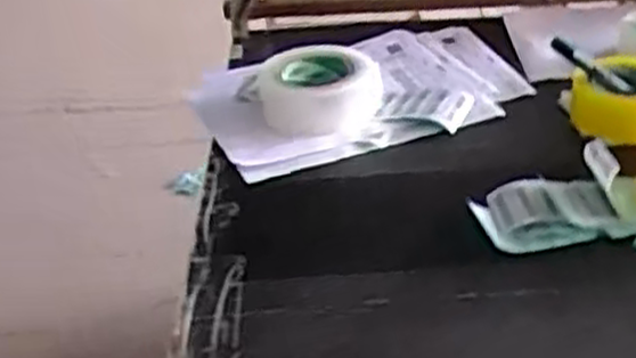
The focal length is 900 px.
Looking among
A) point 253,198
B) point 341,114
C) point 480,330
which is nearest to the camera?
point 480,330

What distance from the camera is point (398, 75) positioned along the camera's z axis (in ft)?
3.52

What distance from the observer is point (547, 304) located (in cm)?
69.0

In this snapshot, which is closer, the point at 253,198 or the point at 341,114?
the point at 253,198

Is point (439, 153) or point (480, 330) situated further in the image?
point (439, 153)

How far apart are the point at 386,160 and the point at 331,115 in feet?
0.32

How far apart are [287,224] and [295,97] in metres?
0.18

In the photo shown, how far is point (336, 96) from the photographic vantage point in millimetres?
971

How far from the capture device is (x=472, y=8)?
1.25 m

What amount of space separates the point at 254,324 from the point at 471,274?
0.18 metres

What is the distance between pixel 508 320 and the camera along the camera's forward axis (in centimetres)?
68.0

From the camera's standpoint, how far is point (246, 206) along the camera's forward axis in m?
0.88

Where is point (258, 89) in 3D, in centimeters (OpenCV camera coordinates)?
(-6.4, -9.8, 102.1)

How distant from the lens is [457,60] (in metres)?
1.09

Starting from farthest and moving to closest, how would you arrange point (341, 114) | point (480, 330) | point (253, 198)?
point (341, 114)
point (253, 198)
point (480, 330)

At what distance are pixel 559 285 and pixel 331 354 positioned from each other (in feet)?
0.64

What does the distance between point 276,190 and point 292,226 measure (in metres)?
0.04

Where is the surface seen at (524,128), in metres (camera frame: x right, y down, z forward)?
(0.224, -0.056, 0.960)

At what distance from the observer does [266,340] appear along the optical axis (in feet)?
2.33

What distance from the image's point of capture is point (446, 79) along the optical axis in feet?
3.52

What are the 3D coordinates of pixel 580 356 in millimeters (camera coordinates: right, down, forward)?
(193, 131, 640)

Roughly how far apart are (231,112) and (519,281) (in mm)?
459
